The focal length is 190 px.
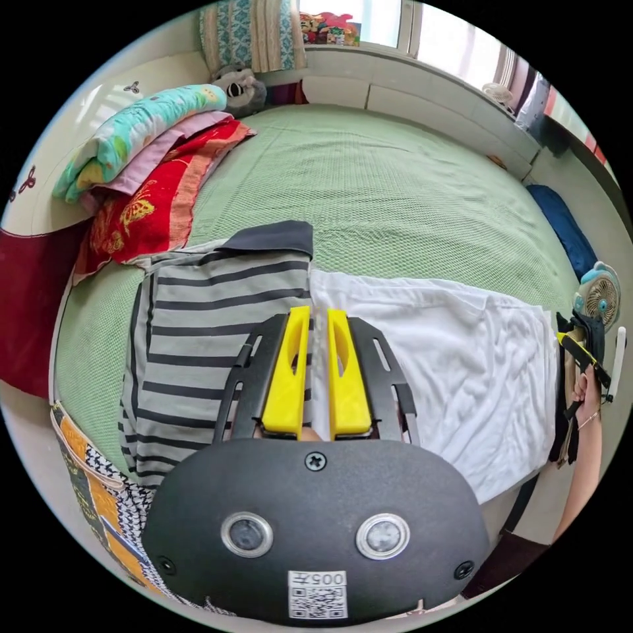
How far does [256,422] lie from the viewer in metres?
0.06

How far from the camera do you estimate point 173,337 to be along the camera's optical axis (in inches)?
7.42

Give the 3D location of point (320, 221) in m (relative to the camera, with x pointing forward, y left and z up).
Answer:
(0.283, -0.003, 0.163)

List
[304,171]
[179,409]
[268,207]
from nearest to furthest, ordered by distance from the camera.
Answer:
[179,409] → [268,207] → [304,171]

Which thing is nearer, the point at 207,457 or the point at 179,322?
the point at 207,457

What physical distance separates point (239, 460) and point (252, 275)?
0.657 feet

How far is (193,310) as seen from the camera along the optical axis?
8.03 inches

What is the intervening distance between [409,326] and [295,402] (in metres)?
0.21

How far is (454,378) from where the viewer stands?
21.4 centimetres

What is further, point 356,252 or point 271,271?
point 356,252

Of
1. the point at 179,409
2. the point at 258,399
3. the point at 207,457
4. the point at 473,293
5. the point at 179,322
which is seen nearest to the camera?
the point at 207,457

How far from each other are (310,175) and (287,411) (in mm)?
454

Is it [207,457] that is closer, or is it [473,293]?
[207,457]

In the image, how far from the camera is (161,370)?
172 millimetres

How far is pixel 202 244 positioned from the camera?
25.8 centimetres

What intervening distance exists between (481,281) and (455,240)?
9.5 cm

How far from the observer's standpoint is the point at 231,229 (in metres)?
0.29

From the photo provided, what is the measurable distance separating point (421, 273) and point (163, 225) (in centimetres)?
47.7

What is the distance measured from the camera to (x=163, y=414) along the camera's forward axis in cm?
15.3

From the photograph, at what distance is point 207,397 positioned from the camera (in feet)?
0.56

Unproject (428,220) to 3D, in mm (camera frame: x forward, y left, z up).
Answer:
(296, -217, 195)

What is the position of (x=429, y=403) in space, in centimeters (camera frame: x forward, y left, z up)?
(20.6, -14.8, -11.1)

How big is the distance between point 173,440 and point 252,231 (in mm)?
288
